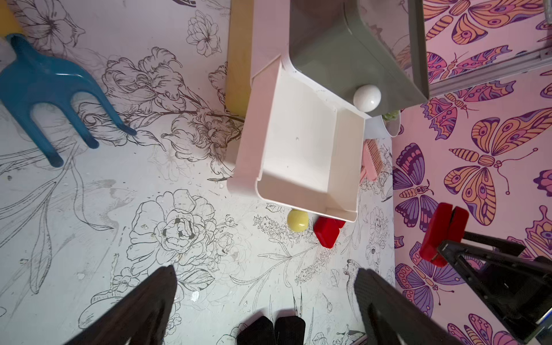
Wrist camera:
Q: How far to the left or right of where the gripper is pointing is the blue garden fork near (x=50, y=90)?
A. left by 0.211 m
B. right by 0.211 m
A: A
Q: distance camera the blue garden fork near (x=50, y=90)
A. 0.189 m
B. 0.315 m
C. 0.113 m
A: A
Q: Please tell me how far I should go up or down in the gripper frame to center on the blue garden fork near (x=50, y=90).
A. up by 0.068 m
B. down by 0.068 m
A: A
